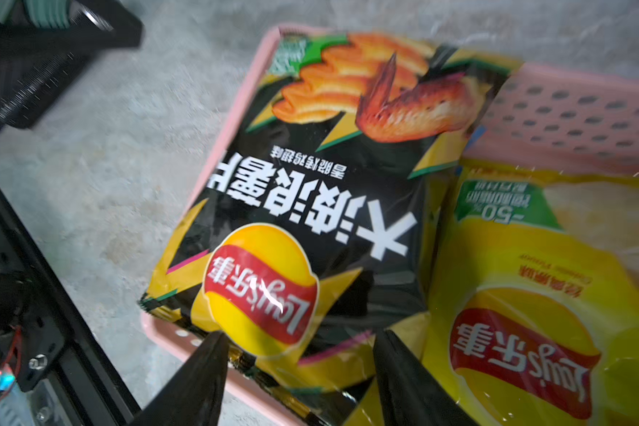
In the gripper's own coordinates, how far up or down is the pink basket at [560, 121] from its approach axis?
Up by 6.0 centimeters
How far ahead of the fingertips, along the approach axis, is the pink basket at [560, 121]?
12.3 centimeters
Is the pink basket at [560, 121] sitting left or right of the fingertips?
Right
